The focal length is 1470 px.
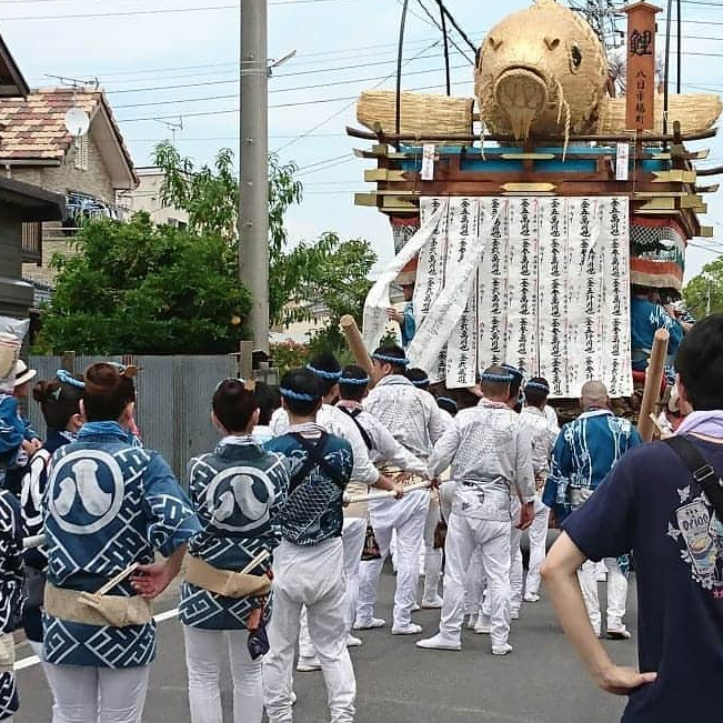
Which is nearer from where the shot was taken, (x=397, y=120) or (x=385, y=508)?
(x=385, y=508)

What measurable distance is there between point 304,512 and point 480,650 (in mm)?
3212

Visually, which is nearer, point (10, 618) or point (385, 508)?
point (10, 618)

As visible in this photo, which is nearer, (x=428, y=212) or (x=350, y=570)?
(x=350, y=570)

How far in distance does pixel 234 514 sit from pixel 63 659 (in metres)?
1.25

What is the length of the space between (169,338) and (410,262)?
154 inches

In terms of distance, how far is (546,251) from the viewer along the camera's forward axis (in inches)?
565

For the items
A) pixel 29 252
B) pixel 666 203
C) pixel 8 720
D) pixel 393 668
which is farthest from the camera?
pixel 29 252

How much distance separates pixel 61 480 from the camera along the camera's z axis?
18.3 ft

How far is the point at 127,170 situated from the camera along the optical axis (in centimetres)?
3622

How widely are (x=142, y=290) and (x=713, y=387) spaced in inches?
553

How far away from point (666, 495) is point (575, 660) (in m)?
6.57

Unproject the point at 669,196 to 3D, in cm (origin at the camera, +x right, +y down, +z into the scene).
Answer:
(295, -158, 1400)

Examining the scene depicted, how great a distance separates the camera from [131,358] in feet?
50.9

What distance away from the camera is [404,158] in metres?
14.7

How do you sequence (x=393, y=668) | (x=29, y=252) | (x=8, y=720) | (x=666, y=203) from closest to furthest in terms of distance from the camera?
(x=8, y=720) < (x=393, y=668) < (x=666, y=203) < (x=29, y=252)

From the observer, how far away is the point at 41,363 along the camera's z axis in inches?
637

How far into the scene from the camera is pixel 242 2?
52.9 ft

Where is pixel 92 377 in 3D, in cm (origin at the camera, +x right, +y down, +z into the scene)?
(-104, 6, 572)

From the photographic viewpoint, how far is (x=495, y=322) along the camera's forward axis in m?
14.4

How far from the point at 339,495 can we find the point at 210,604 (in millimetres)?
1194

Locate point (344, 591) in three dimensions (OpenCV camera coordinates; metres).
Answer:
(-0.09, 1.19, 7.66)

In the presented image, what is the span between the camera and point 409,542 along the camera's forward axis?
36.7 feet
